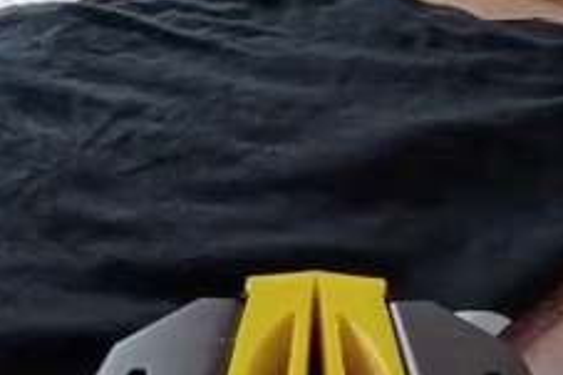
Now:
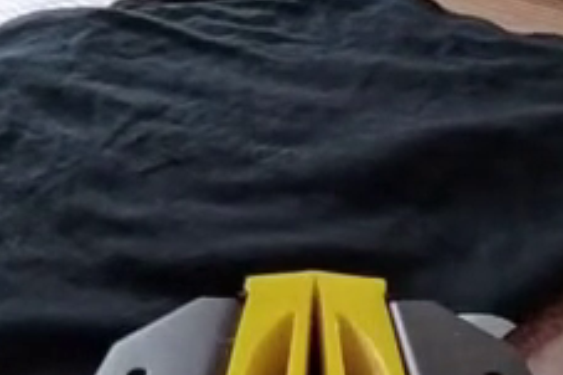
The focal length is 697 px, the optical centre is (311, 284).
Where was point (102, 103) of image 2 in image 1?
[80, 101]
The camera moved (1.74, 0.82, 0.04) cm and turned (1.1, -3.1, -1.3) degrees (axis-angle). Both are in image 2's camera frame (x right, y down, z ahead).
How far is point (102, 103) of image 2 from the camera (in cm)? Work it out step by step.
Same point in image 1: (80, 101)
Lens distortion: too large to triangulate
Depth ≈ 54.3 cm
